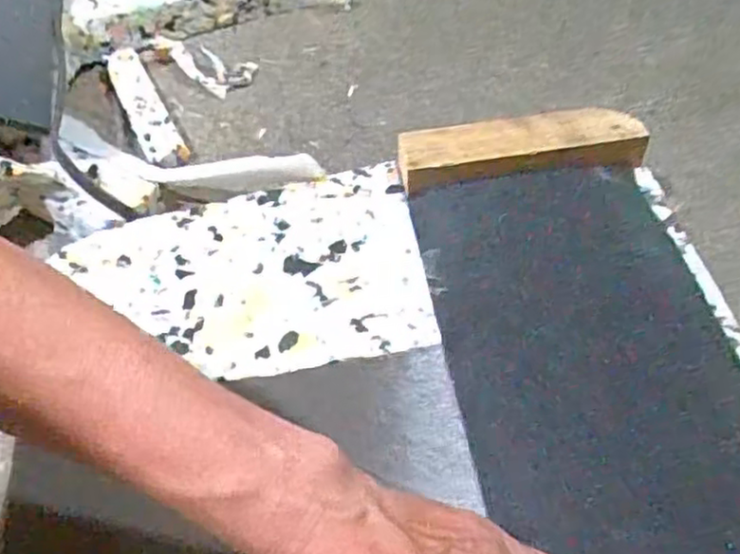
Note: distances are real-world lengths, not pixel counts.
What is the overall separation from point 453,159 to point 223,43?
33.9 centimetres

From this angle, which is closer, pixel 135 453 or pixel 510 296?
pixel 135 453

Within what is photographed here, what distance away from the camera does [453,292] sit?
43.9 centimetres

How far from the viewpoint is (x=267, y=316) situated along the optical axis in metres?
0.437

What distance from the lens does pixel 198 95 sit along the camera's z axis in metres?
0.666

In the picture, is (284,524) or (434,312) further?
(434,312)

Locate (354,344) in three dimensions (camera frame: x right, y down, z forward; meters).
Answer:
(-0.009, 0.041, 0.422)

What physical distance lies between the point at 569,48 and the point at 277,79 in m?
0.292

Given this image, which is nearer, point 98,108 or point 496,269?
point 496,269

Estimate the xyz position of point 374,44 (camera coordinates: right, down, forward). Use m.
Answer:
(0.004, -0.236, 0.710)

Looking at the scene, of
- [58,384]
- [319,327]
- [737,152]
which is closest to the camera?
[58,384]

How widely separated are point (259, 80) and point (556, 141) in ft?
1.030

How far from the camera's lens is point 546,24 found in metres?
0.725

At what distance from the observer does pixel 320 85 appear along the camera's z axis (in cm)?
67.6

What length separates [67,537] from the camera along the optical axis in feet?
1.306

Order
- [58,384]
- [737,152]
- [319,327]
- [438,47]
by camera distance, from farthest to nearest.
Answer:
[438,47]
[737,152]
[319,327]
[58,384]

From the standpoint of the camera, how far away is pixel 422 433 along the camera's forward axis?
1.268 feet

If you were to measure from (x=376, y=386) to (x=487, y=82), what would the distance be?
14.59 inches

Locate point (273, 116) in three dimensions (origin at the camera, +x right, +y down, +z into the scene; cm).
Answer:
(-8.8, -14.8, 64.4)

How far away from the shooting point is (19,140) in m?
0.559

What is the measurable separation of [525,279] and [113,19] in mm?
495

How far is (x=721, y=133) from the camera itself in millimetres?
624

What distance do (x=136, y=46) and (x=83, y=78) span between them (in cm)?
6.0
